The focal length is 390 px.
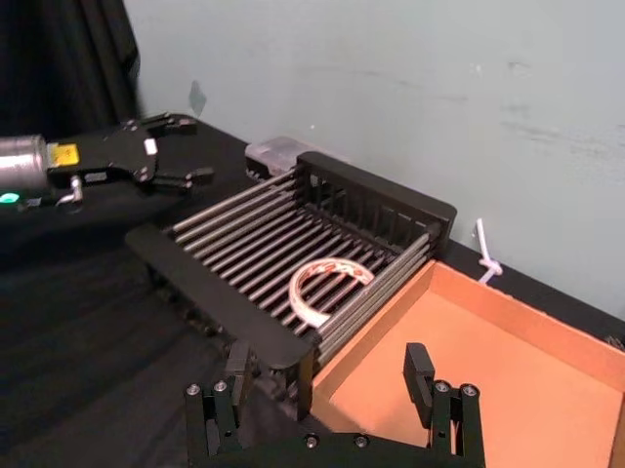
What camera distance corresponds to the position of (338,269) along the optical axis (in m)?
0.431

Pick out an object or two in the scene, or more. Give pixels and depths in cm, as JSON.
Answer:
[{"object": "white tape", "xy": [297, 298], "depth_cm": 38.0}]

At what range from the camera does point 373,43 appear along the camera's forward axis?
0.481m

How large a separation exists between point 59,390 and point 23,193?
0.584 ft

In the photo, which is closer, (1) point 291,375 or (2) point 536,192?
(1) point 291,375

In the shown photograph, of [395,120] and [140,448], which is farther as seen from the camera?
[395,120]

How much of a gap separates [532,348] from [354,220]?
24.3 cm

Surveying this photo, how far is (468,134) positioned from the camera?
0.444 meters

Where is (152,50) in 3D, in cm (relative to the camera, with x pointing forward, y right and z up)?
(87.8, -37.3, 43.8)

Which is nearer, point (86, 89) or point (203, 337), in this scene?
point (203, 337)

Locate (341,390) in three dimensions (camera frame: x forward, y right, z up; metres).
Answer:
(0.327, 0.023, -0.129)

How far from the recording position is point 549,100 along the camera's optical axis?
1.225 ft

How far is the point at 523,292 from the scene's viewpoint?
427 mm

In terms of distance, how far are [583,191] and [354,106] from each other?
0.302 m

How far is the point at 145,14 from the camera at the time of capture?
834 millimetres

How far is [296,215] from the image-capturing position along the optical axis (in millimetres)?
525

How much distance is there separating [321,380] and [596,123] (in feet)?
1.124

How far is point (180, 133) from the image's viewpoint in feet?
1.458
